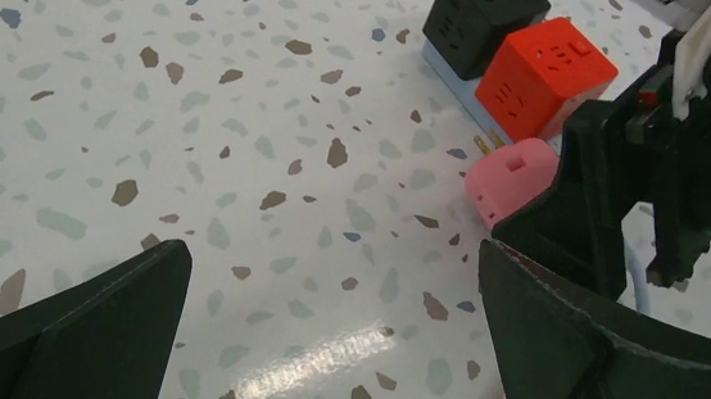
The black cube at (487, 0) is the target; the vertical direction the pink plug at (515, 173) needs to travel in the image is up.
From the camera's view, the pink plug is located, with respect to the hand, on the right.
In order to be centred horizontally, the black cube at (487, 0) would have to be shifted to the left.
